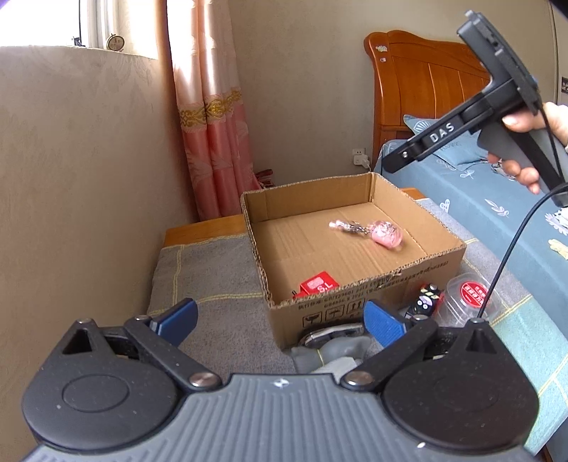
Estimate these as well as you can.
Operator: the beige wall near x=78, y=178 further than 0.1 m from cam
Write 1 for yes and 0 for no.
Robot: 1
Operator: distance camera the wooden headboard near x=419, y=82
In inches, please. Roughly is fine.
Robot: 43 in.
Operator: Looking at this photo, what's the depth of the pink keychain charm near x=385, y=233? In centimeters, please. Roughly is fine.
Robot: 36 cm.
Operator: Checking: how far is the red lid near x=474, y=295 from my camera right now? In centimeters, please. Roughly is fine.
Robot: 25 cm.
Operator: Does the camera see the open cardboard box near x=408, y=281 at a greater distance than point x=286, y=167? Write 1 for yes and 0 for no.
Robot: 0
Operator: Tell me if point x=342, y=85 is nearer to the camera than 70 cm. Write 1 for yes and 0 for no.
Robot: 0
